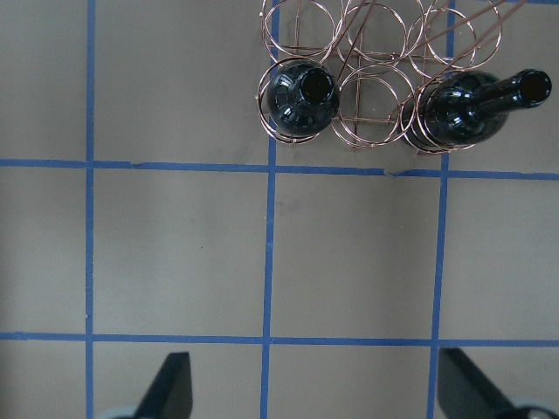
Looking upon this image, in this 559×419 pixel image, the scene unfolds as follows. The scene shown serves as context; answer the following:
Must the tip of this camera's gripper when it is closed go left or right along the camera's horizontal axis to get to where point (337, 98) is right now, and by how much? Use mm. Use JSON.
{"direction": "right", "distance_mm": 40}

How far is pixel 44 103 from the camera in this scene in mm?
533

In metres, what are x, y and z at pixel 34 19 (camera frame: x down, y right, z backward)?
(-0.246, -0.328, -0.525)

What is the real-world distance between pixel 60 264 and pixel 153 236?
0.432ft

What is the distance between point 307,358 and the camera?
566 mm

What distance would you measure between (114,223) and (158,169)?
9.5cm

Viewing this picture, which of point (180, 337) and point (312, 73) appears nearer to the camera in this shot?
point (312, 73)

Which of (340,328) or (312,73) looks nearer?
(312,73)

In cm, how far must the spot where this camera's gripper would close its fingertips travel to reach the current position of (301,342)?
42.5

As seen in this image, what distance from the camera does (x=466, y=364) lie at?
0.130 meters

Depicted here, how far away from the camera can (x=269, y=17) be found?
1.752 feet

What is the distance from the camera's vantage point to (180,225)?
0.549 metres

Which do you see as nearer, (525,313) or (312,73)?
(312,73)

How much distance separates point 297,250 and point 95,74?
35.6 cm

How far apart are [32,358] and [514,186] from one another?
0.709 meters

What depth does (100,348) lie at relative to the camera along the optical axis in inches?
21.94

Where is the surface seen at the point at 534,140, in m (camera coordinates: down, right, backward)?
(-0.091, 0.345, -0.554)

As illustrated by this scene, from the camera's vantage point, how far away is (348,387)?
570 mm

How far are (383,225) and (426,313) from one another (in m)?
0.139

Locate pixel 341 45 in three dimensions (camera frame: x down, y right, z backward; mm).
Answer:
(-216, 76, -540)

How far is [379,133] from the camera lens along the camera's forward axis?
0.547 m

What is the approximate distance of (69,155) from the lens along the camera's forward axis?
538mm

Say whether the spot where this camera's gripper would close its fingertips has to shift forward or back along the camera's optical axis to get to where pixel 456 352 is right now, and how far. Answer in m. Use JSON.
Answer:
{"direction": "back", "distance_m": 0.021}

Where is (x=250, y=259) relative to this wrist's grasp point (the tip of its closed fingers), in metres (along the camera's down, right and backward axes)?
(0.012, -0.058, -0.395)

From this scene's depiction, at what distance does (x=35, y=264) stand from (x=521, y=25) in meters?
0.734
